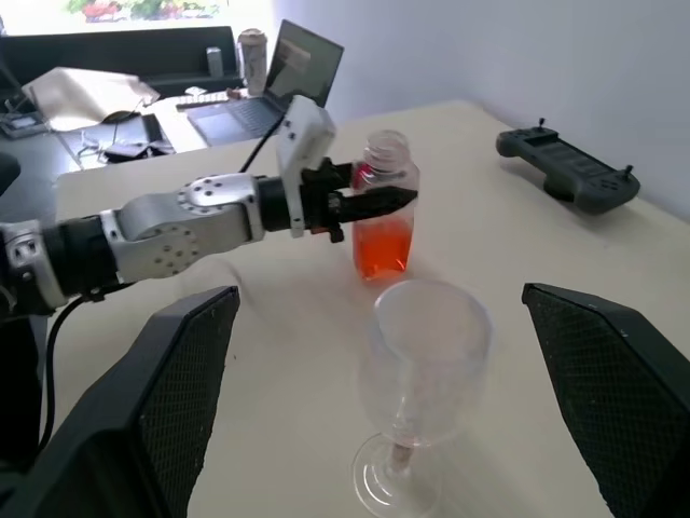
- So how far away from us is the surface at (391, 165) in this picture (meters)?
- 0.392 meters
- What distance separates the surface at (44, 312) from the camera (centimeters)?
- 33.3 centimeters
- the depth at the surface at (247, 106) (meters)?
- 1.282 meters
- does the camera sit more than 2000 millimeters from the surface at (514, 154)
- No
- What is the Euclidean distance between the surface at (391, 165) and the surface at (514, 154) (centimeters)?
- 36.6 centimeters
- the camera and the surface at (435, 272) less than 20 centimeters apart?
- No
